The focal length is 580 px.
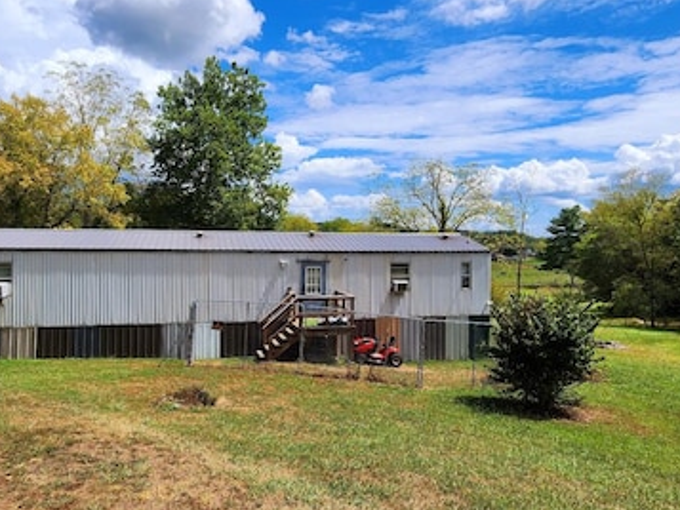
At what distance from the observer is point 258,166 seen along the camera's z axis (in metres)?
34.4

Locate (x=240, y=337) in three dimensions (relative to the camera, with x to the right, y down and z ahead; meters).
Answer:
(-3.25, 2.68, 18.63)

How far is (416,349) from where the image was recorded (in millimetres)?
20108

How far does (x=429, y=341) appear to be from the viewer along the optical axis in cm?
2054

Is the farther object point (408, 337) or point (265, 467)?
point (408, 337)

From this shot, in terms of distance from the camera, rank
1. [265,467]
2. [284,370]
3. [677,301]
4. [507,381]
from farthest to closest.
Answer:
[677,301]
[284,370]
[507,381]
[265,467]

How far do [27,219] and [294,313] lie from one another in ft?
58.2

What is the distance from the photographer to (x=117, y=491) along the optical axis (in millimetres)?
5377

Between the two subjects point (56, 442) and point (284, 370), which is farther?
point (284, 370)

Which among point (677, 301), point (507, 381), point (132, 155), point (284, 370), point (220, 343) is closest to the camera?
point (507, 381)

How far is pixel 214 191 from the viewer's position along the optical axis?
32881 mm

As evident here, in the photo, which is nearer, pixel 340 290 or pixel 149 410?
pixel 149 410

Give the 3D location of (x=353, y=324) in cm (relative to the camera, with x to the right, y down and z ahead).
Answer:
(36, 209, 1751)

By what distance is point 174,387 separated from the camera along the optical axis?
453 inches

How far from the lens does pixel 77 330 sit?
1701 cm

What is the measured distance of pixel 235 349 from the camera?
1867 centimetres

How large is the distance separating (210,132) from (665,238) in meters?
30.7

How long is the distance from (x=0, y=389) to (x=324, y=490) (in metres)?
7.92

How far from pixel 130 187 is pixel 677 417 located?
2923 centimetres

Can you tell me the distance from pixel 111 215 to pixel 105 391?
781 inches

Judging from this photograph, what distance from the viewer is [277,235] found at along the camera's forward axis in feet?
68.9

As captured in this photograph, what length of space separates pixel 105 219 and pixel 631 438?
84.5ft

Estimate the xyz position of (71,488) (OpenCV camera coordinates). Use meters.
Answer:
(-2.57, 2.23, 5.41)
